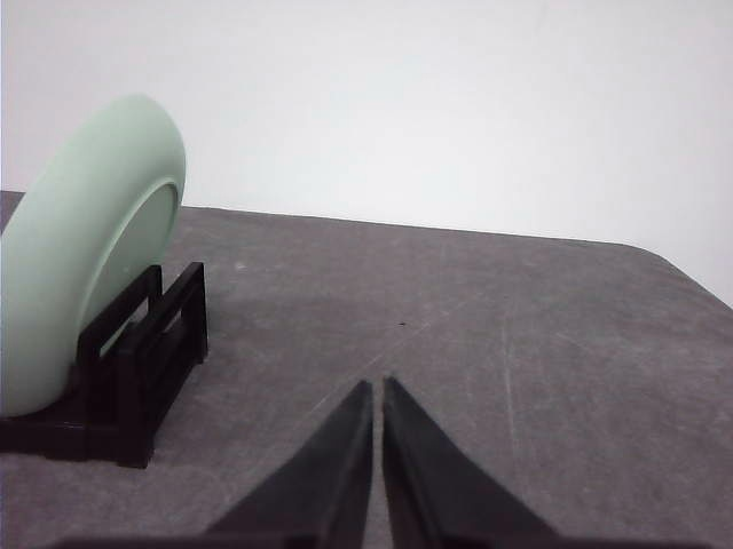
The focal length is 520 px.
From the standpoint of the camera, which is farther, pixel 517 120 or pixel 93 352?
pixel 517 120

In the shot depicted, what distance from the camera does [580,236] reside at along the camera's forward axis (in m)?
0.749

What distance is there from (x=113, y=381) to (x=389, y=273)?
321mm

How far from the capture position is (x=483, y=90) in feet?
2.178

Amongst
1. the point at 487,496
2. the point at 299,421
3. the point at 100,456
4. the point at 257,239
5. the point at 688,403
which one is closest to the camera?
the point at 487,496

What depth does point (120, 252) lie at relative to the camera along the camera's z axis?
278 mm

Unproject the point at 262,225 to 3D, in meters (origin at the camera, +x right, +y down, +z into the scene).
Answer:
(-0.146, -0.061, 0.666)

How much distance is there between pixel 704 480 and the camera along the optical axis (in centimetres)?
32.6

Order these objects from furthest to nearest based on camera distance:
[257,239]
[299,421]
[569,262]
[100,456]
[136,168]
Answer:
[569,262] > [257,239] > [299,421] > [100,456] > [136,168]

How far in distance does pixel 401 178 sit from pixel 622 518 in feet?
1.659

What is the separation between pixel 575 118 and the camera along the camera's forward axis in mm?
680

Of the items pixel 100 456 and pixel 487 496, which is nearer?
pixel 487 496

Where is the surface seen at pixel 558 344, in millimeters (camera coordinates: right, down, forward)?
(163, 64, 465)

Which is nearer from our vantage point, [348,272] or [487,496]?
[487,496]

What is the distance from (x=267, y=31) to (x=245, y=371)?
0.442 meters

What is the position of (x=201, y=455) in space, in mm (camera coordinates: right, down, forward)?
(-102, 106, 303)

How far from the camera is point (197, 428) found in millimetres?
324

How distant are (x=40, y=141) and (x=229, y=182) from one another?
0.243 metres

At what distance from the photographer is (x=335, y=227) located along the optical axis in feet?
2.264

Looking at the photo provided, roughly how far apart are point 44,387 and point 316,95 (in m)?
0.500

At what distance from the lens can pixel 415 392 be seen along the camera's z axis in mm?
378

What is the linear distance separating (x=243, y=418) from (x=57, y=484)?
104 mm

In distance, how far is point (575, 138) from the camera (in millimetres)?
691
